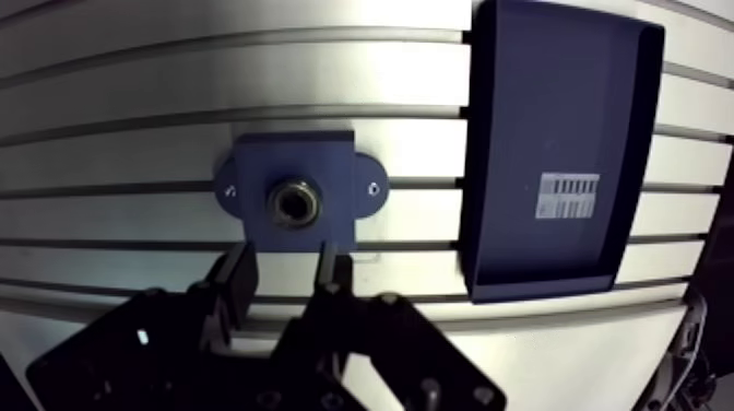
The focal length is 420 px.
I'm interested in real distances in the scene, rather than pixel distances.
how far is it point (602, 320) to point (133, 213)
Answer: About 0.417 metres.
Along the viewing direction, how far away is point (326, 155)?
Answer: About 0.250 metres.
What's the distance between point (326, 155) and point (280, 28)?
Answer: About 0.086 metres.
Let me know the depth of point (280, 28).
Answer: About 0.237 metres.
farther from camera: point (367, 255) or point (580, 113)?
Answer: Point (367, 255).
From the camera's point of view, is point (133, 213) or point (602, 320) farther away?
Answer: Point (602, 320).
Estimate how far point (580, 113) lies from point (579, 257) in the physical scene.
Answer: About 0.120 metres.
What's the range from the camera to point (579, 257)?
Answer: About 0.307 metres.
